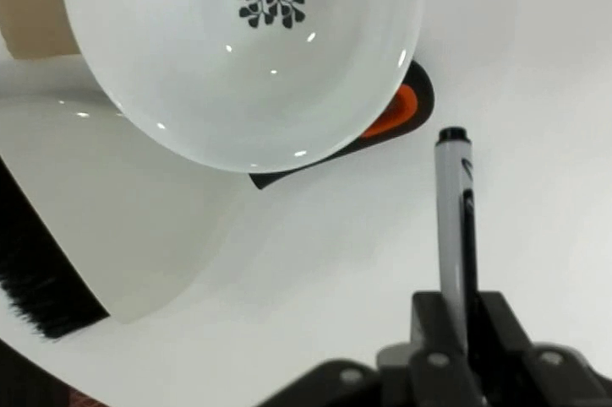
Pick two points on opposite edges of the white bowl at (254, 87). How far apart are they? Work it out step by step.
True size ≈ 12.8 cm
Edges: (90, 65), (407, 65)
Size in pixels = 407 − 90 = 317 px
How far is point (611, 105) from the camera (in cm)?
32.1
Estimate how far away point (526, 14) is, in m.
0.30
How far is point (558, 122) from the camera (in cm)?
32.8
